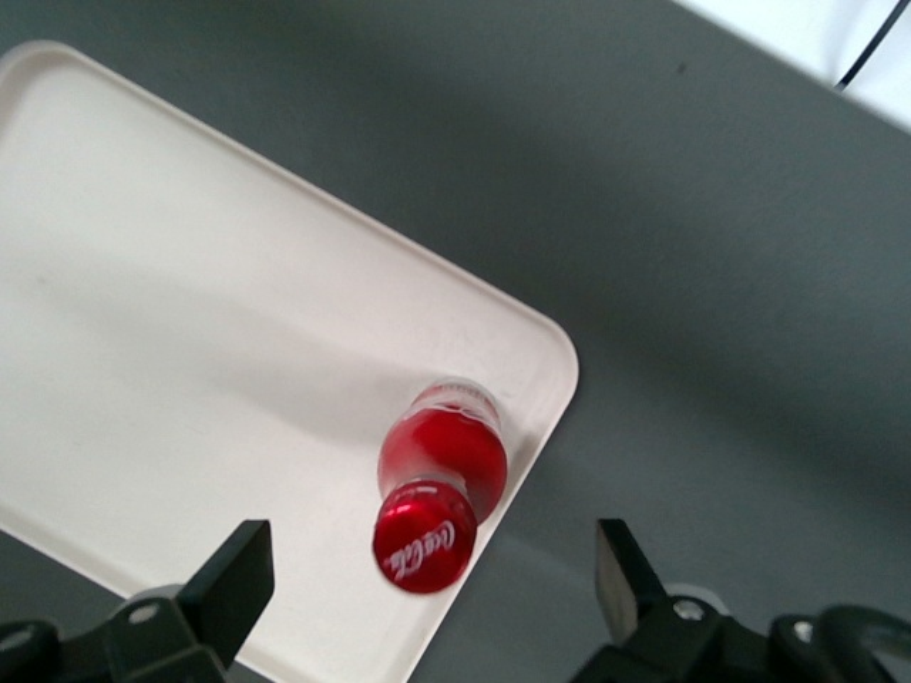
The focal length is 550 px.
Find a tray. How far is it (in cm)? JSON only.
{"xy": [171, 313], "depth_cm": 32.6}
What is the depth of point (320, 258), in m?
0.325
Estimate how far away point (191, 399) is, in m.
0.328
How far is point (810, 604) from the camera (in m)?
0.332
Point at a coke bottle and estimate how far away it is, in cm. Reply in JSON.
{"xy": [436, 491], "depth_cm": 16.1}
